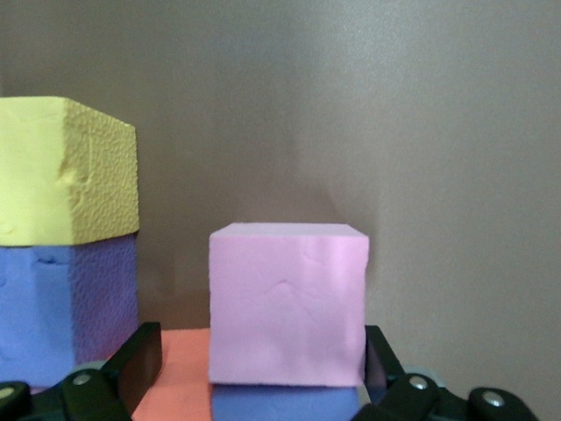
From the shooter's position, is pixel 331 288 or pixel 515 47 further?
pixel 515 47

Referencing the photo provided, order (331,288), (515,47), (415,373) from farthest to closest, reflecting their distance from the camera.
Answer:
(515,47) > (331,288) > (415,373)

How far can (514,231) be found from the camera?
0.604 feet

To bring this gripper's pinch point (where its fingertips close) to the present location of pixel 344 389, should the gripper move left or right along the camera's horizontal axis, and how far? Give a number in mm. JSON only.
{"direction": "right", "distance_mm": 35}

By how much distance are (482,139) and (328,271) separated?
0.397ft

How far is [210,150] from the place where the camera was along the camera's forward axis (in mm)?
187

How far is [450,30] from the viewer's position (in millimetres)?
179

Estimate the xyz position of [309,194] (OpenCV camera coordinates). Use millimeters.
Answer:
(15, -11, 187)

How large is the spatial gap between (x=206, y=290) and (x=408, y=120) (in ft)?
0.480

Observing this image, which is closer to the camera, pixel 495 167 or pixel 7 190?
pixel 7 190

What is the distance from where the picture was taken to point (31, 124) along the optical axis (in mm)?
130

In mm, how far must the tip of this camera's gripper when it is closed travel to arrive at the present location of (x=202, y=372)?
30

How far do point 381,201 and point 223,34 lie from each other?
125 millimetres

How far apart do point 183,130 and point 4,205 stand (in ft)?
0.290

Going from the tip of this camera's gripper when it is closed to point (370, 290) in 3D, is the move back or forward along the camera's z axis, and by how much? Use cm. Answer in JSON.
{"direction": "forward", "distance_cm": 2.5}

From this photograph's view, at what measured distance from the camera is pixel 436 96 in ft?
0.594

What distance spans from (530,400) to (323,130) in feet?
0.628

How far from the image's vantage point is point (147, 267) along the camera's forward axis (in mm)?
193

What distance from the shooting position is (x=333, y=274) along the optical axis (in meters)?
0.130

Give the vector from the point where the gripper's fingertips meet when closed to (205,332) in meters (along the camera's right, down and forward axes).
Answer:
(-0.034, 0.005, 0.027)

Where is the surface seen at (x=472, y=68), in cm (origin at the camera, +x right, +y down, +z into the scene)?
(10.1, -7.8, 17.9)

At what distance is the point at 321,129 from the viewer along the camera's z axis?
0.605ft

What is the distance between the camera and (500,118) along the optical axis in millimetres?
181

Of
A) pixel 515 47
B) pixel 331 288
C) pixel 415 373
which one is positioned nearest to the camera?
pixel 415 373

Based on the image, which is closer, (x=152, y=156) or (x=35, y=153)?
(x=35, y=153)

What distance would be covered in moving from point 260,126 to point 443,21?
0.112 meters

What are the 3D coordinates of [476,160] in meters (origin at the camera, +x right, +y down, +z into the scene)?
(0.105, -0.029, 0.183)
